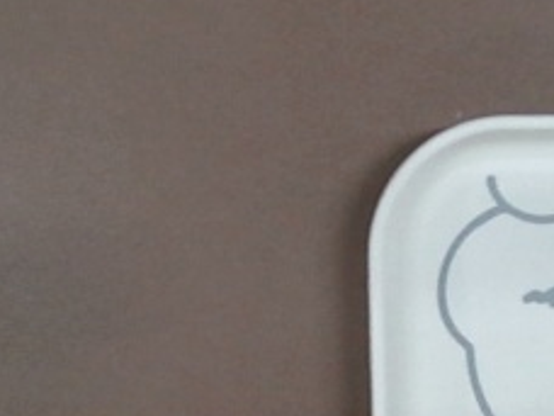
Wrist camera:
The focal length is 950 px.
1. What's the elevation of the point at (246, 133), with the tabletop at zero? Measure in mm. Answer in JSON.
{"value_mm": 0}
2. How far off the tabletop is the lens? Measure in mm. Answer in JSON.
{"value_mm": 236}
